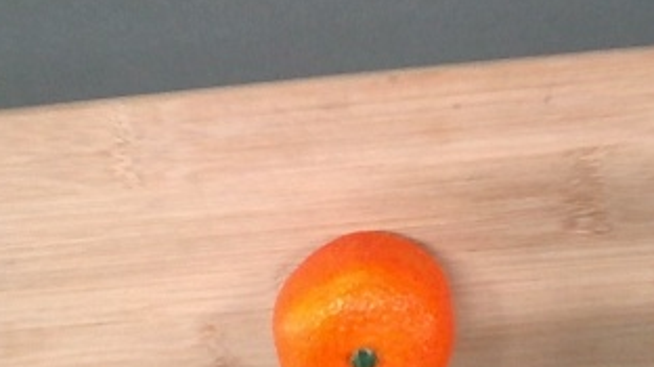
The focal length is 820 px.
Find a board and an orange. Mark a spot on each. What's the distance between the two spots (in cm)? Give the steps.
Board: at (577, 185), depth ~ 32.0 cm
Orange: at (363, 328), depth ~ 27.9 cm
Gap in the image plane ~ 9.4 cm
Depth gap = 32.0 - 27.9 = 4.1 cm
Straight-line distance = sqrt(gap in the image plane**2 + depth gap**2) = sqrt(9.4**2 + 4.1**2) = 10.3 cm
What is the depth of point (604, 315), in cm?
33.0
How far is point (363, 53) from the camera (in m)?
0.328
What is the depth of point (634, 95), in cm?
31.4
